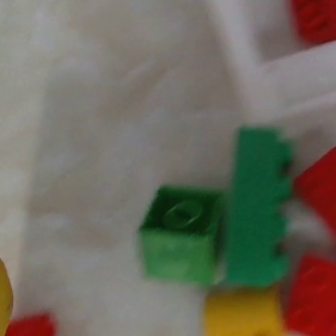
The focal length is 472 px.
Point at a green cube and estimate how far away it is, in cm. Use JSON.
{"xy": [181, 235], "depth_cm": 20.0}
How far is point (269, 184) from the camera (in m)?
0.192
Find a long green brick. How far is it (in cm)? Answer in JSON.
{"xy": [258, 205], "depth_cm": 19.0}
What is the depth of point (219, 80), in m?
0.240
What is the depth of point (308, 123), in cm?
22.9
